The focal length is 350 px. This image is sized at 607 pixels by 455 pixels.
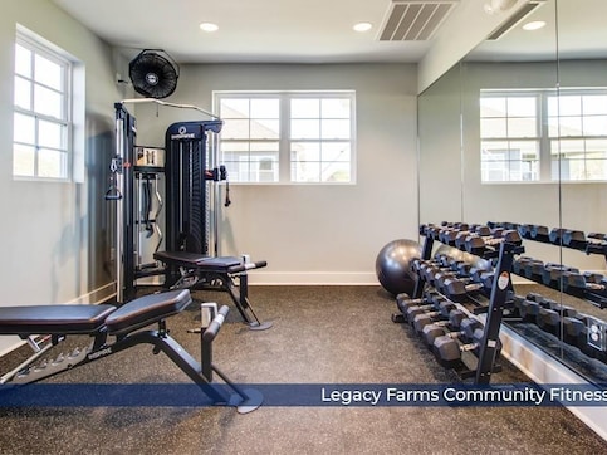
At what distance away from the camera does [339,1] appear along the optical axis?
302cm

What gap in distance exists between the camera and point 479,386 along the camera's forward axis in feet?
6.36

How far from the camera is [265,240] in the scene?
4513mm

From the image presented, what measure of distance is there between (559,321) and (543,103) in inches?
54.7

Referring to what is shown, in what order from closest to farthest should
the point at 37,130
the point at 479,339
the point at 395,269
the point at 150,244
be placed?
1. the point at 479,339
2. the point at 37,130
3. the point at 395,269
4. the point at 150,244

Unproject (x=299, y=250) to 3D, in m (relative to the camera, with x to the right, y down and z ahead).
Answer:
(-0.05, 0.30, 4.53)

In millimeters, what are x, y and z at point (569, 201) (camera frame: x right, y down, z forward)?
(1598, -155, 2096)

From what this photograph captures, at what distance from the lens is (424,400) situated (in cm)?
189

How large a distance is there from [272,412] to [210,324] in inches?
21.9

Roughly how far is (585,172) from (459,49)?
191 centimetres

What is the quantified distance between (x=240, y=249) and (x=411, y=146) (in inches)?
102

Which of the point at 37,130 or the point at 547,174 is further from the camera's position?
the point at 37,130

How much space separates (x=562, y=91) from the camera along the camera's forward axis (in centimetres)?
208

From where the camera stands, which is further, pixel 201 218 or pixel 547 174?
pixel 201 218

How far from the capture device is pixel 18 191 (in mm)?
2615

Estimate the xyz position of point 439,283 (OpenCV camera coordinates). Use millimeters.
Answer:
(926, 382, 2374)

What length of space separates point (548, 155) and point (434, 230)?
0.91 m

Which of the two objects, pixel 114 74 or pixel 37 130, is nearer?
pixel 37 130

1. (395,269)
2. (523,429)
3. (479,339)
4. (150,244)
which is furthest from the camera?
(150,244)

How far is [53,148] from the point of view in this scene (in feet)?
10.3

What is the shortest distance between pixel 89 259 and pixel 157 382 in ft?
6.89

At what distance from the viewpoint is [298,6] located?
122 inches

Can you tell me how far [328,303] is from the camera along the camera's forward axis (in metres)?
3.70
